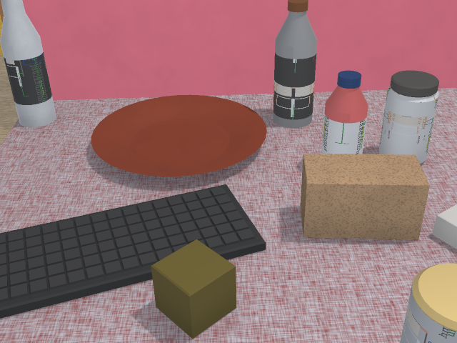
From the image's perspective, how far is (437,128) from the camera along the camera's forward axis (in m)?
0.88

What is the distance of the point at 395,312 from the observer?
54.6cm

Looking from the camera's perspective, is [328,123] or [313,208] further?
[328,123]

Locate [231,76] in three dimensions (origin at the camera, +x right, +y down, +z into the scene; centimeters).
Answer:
(0.6, -18.5, 107.2)

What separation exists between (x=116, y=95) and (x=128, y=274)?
0.58 m

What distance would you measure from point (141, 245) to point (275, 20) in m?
0.57

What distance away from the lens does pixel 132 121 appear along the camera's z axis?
0.89 metres

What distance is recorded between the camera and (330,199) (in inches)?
24.28

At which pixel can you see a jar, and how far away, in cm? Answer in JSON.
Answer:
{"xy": [409, 113], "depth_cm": 73.1}

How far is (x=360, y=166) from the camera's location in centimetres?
63.4

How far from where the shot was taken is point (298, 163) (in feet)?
2.60

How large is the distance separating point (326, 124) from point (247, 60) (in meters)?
0.36

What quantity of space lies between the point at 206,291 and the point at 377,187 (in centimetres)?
22.8

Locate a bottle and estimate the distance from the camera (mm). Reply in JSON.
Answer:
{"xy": [295, 68], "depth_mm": 834}

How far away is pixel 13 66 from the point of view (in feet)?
2.79

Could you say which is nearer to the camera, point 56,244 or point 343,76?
point 56,244

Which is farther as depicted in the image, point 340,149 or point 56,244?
point 340,149

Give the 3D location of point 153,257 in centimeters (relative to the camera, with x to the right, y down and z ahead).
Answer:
(-8.1, 9.3, 59.7)

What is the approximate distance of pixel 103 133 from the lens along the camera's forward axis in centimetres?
84.6
